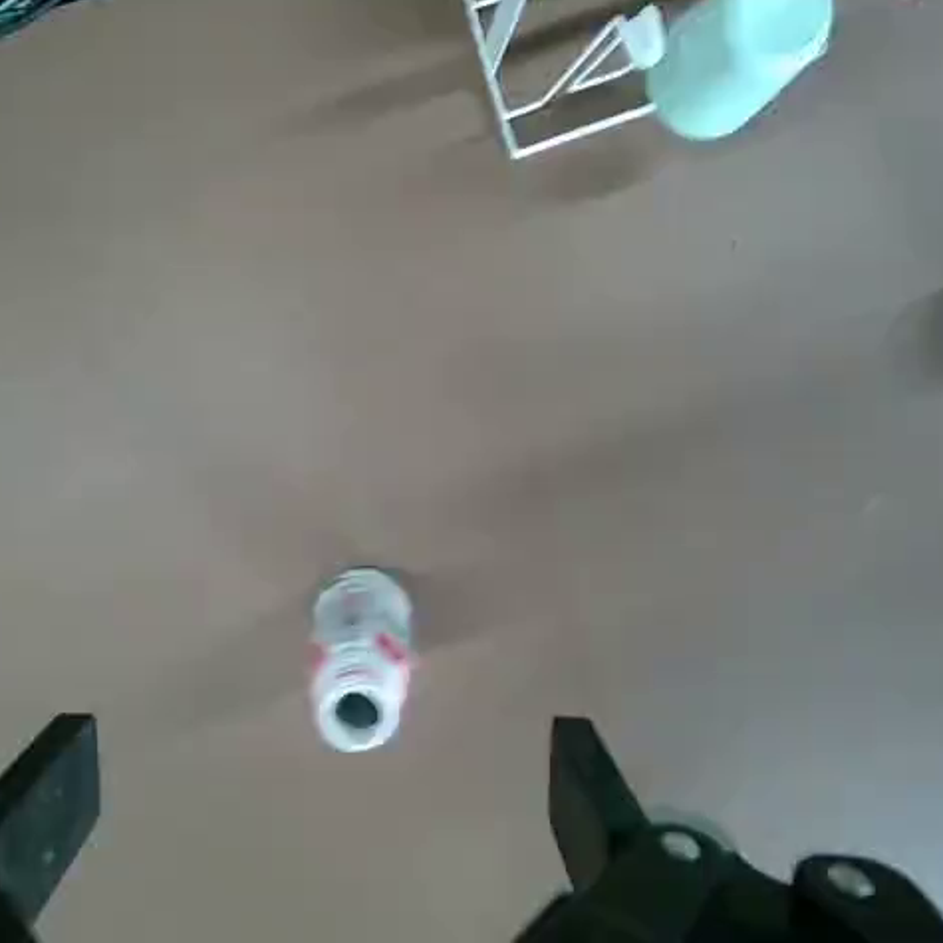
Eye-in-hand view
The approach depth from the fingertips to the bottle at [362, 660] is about 265 mm.
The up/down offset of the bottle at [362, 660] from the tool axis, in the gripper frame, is 85 mm down.
